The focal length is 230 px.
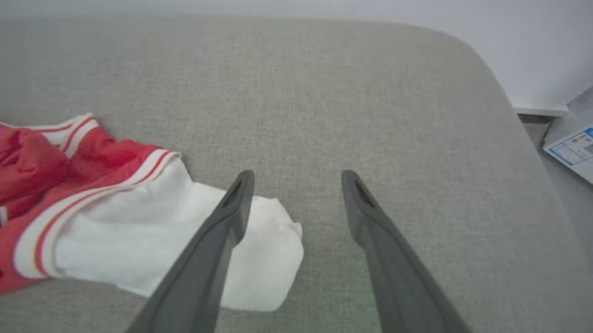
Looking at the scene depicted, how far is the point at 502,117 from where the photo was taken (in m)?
0.213

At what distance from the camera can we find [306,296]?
0.132 m

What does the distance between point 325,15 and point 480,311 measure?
0.466 m

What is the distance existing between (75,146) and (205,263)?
17.0 cm

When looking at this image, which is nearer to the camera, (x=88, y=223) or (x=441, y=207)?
(x=88, y=223)

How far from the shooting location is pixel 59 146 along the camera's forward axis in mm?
165

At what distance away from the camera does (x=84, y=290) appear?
12.6 centimetres

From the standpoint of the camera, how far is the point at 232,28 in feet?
0.833

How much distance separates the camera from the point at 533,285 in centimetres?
14.1

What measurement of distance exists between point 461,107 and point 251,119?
7.77 inches

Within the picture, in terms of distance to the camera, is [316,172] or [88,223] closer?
[88,223]

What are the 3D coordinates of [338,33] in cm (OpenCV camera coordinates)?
(5.0, -15.3, 26.1)

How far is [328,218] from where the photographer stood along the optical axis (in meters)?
0.154

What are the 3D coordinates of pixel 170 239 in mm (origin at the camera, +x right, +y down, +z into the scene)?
(-70, 42, 124)

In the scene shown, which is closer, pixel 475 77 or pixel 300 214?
pixel 300 214

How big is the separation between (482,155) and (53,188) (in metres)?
0.317

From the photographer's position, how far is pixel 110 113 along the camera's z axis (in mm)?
182

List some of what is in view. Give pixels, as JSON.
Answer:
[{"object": "printed sheet", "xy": [572, 150]}]
